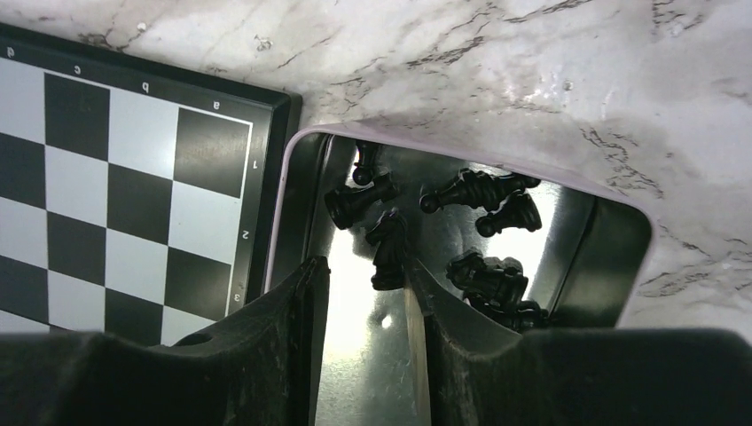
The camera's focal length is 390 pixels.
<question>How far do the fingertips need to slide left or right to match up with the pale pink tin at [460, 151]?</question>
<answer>Right by 3.9 centimeters</answer>
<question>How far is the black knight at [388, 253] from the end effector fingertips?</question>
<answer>1.7 centimeters</answer>
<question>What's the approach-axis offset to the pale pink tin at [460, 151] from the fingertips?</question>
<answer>3.8 centimeters</answer>
